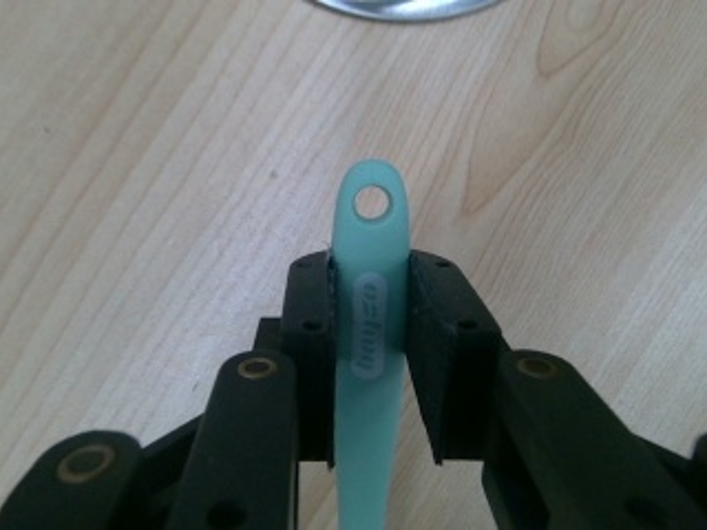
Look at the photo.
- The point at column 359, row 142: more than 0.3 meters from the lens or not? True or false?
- false
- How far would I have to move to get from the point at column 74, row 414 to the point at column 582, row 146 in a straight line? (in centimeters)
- 20.2 centimeters
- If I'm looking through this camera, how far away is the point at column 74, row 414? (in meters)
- 0.163 meters
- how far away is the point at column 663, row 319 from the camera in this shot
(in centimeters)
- 17.0 centimeters
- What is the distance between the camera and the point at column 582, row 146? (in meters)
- 0.172 meters
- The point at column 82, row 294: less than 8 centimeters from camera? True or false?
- false
